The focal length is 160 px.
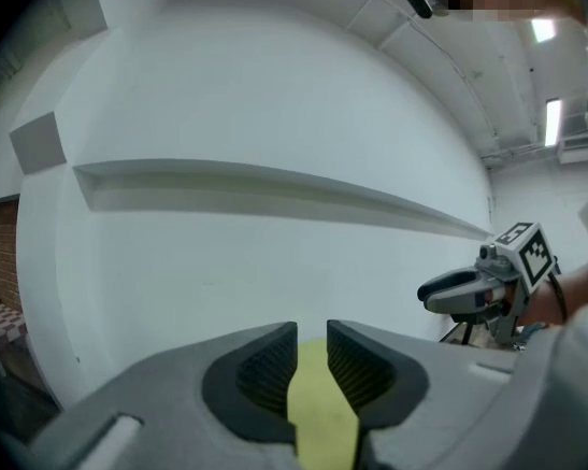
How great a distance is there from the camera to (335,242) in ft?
2.635

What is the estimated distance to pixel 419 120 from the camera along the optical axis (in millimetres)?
960

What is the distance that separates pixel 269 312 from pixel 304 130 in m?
0.792

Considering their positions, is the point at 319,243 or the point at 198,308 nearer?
the point at 198,308

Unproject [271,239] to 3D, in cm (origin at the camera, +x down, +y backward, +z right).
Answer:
(1.8, -70.4, -9.8)

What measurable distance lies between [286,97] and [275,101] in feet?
0.201

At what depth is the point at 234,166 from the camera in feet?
1.790

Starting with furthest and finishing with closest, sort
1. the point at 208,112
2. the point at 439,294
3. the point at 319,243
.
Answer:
1. the point at 319,243
2. the point at 208,112
3. the point at 439,294

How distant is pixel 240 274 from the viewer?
0.654 metres

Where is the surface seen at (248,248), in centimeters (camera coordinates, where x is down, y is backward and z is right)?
(5.7, -67.2, -18.9)

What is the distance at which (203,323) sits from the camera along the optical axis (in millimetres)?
590

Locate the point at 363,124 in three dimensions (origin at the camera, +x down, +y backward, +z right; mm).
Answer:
(-597, -726, 354)

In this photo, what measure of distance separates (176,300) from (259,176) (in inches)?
23.82

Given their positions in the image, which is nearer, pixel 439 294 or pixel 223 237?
pixel 439 294

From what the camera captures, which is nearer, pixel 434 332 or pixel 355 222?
pixel 355 222

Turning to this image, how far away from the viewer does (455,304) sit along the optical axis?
13.5 cm

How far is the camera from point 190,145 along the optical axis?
1.557ft

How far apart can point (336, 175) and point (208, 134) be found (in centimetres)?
51.0

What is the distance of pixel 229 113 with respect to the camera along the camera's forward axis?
0.519 m

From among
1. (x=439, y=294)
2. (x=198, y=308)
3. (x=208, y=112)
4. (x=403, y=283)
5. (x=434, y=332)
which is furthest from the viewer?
(x=434, y=332)

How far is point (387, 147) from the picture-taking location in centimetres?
77.4

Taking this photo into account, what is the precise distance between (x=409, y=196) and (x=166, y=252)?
123.8 centimetres

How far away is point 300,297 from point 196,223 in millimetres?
554
